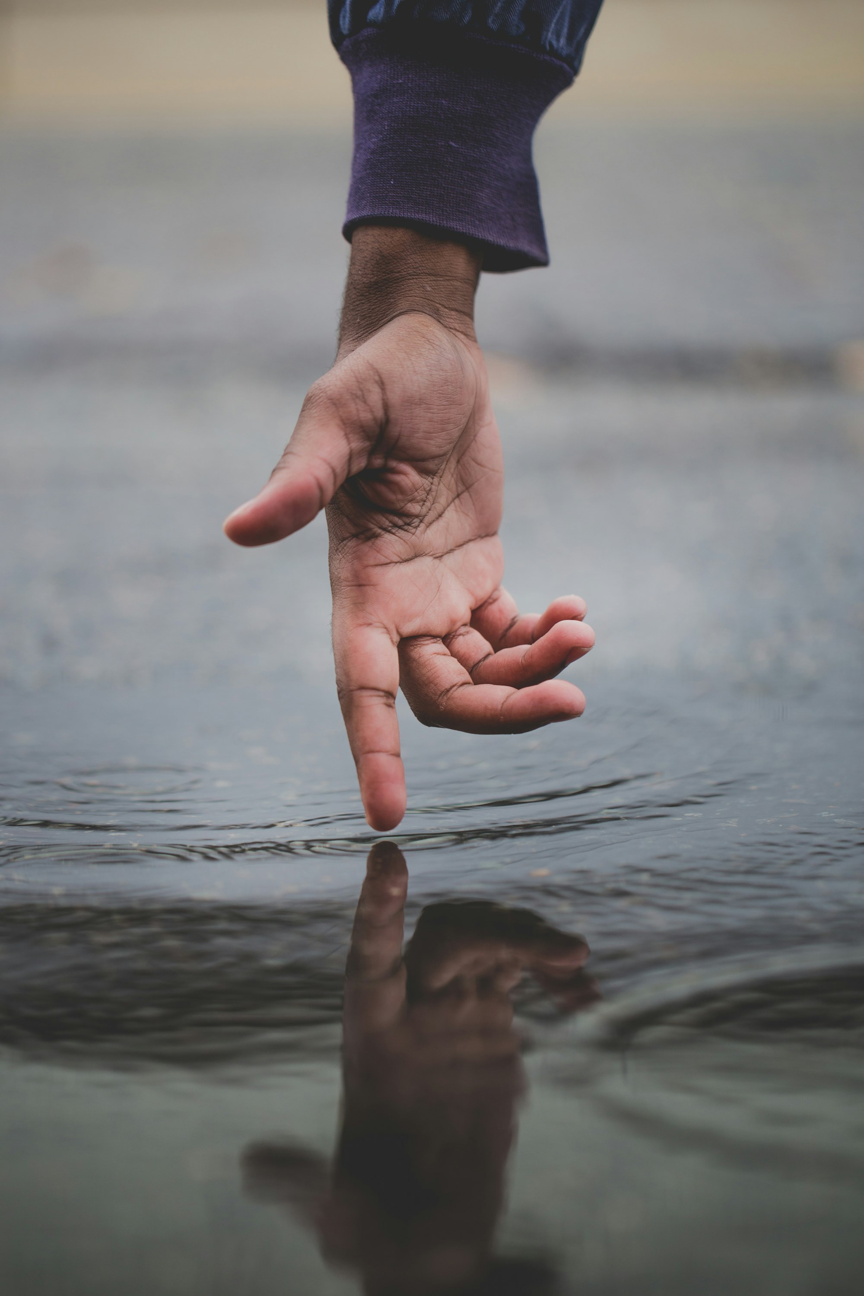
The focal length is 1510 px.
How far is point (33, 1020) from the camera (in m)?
0.34
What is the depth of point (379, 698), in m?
0.41
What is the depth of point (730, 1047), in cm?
32.9
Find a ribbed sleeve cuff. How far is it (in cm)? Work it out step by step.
Location: (451, 138)
Endpoints: (386, 31), (521, 267)
Size in the image = sqrt((521 - 386)^2 + (267 - 31)^2) = 272 px
Real size: about 8.8 cm
Distance = focal length * real size / size in the image = 1510 * 8.8 / 272 = 48.9 cm
